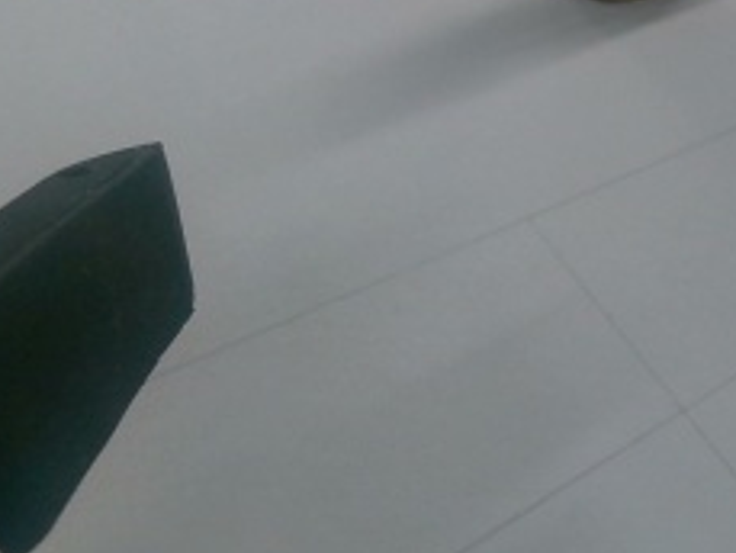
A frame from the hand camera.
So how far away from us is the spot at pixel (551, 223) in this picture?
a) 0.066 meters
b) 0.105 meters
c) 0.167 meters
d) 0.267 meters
d) 0.267 meters
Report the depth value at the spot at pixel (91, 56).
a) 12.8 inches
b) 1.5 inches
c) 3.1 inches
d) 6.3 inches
a) 12.8 inches
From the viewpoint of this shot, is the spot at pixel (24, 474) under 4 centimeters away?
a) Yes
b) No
b) No
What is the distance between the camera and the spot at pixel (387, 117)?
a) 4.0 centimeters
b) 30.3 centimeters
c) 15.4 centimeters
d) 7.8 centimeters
b) 30.3 centimeters
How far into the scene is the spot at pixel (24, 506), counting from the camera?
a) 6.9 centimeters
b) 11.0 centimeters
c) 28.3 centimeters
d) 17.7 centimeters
a) 6.9 centimeters
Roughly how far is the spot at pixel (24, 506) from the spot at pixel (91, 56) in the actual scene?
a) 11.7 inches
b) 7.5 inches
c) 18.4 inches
a) 11.7 inches
